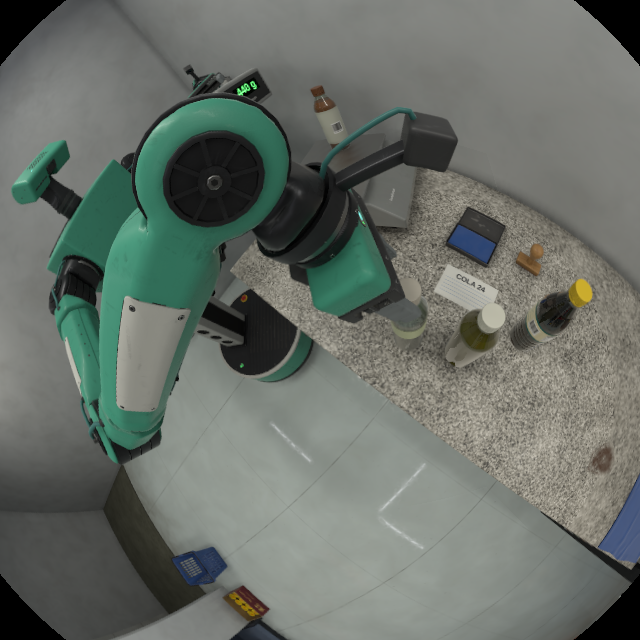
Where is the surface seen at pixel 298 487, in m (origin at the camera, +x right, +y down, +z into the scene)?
(-0.129, 1.006, 1.240)

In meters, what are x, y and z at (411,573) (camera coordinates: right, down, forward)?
(0.537, 1.489, 0.817)

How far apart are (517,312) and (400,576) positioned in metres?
1.598

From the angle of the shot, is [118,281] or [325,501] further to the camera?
[325,501]

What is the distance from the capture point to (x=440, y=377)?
41.5 centimetres

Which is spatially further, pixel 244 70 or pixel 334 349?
pixel 244 70

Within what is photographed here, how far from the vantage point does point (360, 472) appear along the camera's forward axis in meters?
1.167

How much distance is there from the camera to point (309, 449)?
51.32 inches

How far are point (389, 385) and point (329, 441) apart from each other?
1.016 metres

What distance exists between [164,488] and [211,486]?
0.666 m

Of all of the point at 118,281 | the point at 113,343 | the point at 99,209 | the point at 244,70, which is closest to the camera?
the point at 118,281

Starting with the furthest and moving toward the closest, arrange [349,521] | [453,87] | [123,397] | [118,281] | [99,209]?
1. [349,521]
2. [99,209]
3. [453,87]
4. [123,397]
5. [118,281]

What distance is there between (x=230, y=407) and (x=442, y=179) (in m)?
1.723

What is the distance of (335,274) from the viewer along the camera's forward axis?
14.5 centimetres

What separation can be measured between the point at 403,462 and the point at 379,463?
13.1 centimetres

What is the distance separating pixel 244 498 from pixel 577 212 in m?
2.106

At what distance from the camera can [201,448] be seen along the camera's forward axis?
1.539m

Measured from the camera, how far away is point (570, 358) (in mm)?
316

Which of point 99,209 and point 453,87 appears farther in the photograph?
point 99,209

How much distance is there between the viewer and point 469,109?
0.339m

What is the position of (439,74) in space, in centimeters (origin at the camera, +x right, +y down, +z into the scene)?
(26.4, -54.2, 30.1)

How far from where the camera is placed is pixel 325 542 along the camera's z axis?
105.8cm

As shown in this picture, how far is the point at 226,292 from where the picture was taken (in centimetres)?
192.2
